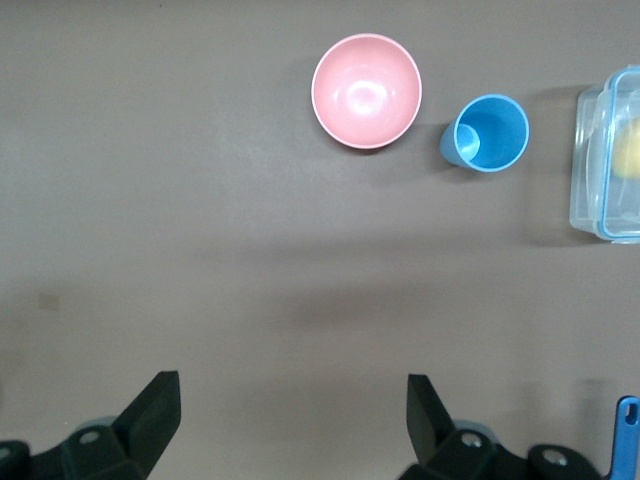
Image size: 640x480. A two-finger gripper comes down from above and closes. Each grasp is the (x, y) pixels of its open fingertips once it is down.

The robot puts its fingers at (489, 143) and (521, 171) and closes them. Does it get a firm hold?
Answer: Yes

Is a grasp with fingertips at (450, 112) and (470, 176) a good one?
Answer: Yes

